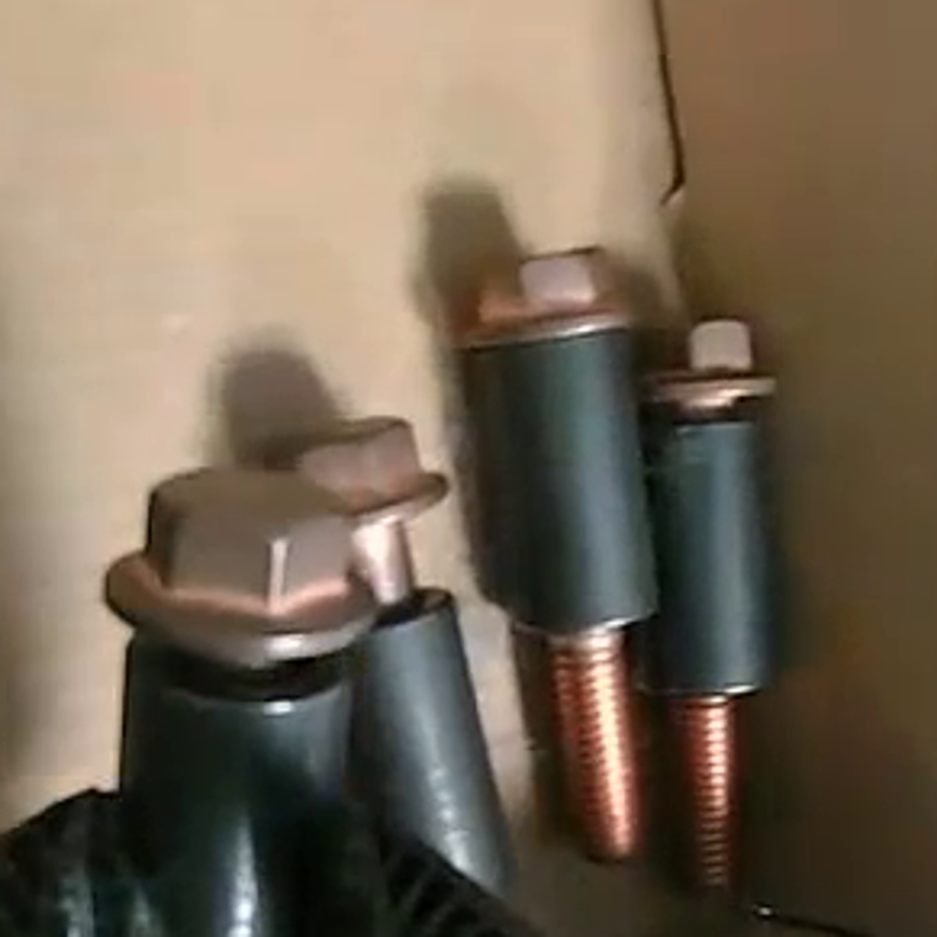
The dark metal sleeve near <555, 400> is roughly 0.020 m across.
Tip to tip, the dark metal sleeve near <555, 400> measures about 0.035 m.
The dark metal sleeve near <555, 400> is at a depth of 0.174 m.
